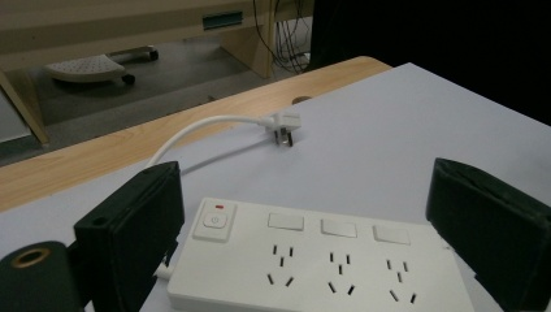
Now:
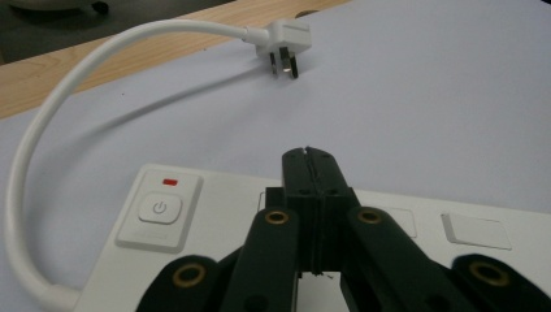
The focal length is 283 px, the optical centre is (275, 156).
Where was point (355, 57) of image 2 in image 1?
[331, 132]
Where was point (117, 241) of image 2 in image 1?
[193, 236]
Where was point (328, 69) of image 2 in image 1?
[313, 140]
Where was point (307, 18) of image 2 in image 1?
[300, 106]
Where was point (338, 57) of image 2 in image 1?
[320, 132]
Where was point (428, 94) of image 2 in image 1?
[379, 156]
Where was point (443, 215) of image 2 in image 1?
[374, 226]
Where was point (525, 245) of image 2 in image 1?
[419, 242]
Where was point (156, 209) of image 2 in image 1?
[213, 221]
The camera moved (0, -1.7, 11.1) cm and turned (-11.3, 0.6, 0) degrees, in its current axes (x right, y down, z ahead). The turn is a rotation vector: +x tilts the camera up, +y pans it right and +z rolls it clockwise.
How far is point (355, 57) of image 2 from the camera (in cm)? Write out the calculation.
Match in image 1: (331, 132)
Lens distortion: small
With the camera's turn undone = (331, 132) rotated by (11.3, -0.6, 0) degrees = (330, 74)
Parallax in x = 330 - 355 = -25 px
Pixels from centre = 330 - 275 = 55 px
Depth = (focal length · move right - pixels from centre · move ahead) / parallax = (283 · 0 - 55 · 11.1) / (-25) = (0 - 610.5) / (-25) = -610.5 / (-25) = 24.4 cm
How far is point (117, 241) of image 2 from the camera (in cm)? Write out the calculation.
Match in image 1: (193, 236)
Lens distortion: small
With the camera's turn undone = (193, 236) rotated by (11.3, -0.6, 0) degrees = (193, 178)
Parallax in x = 193 - 117 = 76 px
Pixels from centre = 193 - 275 = -82 px
Depth = (focal length · move right - pixels from centre · move ahead) / parallax = (283 · 0 - (-82) · 11.1) / 76 = (0 - (-910.2)) / 76 = 910.2 / 76 = 12.0 cm
